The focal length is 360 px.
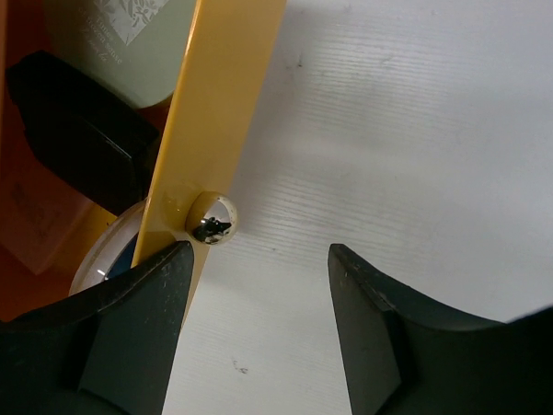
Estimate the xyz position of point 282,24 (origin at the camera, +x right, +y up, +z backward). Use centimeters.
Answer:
(0.4, 12.7, -24.8)

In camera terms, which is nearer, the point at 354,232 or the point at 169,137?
the point at 169,137

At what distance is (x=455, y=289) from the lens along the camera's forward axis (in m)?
0.275

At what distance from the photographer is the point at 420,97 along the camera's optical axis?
24.3 cm

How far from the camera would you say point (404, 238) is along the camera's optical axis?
10.71 inches

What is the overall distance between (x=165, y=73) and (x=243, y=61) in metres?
0.042

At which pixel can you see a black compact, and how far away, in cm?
[79,133], 16.6 cm

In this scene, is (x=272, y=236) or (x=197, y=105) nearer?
(x=197, y=105)

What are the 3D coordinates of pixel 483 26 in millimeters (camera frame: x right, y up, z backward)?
(130, 114, -224)

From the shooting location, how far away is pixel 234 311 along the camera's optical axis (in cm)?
32.2

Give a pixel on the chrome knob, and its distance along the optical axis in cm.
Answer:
(212, 218), 14.2 cm

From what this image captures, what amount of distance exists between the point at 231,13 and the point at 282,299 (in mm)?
238

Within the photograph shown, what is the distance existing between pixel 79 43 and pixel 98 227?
11.2cm

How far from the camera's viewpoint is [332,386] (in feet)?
1.060

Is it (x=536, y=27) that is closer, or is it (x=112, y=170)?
(x=112, y=170)

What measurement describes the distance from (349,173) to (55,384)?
0.233 meters

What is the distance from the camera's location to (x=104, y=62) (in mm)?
168

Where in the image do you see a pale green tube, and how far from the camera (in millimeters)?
(120,28), 159 millimeters

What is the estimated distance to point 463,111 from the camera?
0.240 m

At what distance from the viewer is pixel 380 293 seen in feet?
0.297

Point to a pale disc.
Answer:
[107, 258]
